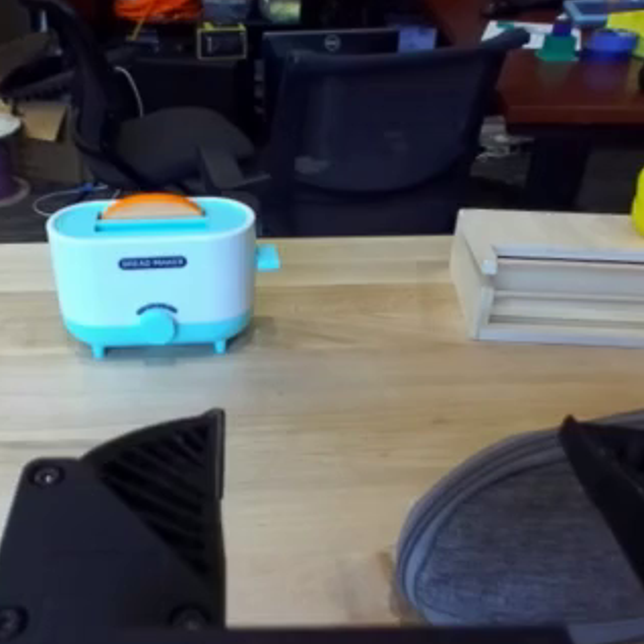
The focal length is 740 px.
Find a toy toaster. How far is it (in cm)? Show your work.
Pixel: (159, 256)
Opposite edges: (55, 277), (254, 270)
Size in the image = √((254 - 55)² + (277 - 270)²) = 199 px
Actual size ≈ 13.2 cm
Distance = focal length · actual size / size in the image = 740 · 13.2 / 199 = 49.1 cm
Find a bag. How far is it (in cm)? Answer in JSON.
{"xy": [510, 559], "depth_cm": 29.3}
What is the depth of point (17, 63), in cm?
298.8
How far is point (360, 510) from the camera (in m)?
0.389
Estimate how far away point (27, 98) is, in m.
2.785
